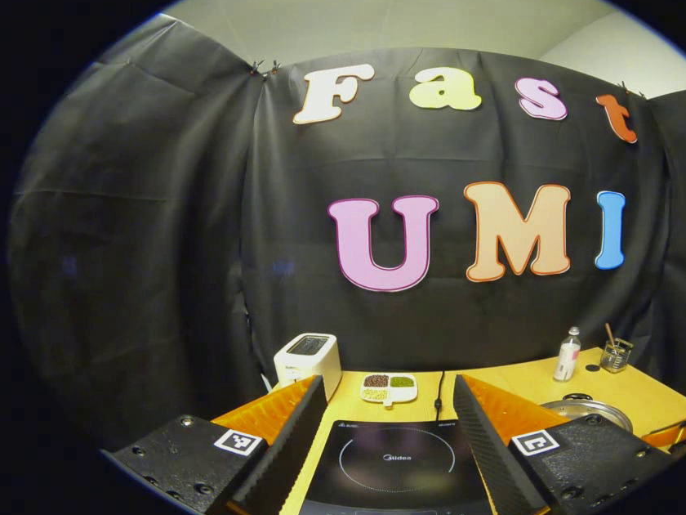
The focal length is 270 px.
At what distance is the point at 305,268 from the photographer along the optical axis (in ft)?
2.600

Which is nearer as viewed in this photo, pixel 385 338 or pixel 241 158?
pixel 385 338

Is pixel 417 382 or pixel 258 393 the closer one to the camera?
pixel 417 382

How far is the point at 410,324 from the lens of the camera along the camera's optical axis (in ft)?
2.307

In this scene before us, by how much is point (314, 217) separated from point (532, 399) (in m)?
0.853

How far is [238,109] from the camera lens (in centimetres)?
76.3

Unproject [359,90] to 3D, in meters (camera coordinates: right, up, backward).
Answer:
(0.024, 0.628, -0.703)

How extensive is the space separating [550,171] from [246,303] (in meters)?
1.084

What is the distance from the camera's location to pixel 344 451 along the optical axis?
0.349 meters

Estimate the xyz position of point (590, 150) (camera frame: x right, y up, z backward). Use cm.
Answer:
(75.8, 40.6, -47.5)

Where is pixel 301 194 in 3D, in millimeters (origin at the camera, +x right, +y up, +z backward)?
(-133, 218, -786)

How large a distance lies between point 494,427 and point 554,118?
0.944m

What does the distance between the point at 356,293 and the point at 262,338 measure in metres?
0.396

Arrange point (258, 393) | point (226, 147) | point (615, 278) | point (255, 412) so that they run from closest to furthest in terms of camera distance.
point (255, 412)
point (615, 278)
point (226, 147)
point (258, 393)

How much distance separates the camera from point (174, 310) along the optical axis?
634 mm

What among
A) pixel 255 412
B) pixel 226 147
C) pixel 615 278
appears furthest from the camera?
pixel 226 147

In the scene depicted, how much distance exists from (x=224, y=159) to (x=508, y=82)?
3.251 feet

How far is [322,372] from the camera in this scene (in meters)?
0.570

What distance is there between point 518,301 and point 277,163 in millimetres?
891

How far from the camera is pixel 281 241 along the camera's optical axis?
0.810 meters

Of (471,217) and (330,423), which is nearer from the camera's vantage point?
(330,423)

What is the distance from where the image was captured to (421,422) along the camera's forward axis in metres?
0.417

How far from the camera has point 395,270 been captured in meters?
0.706
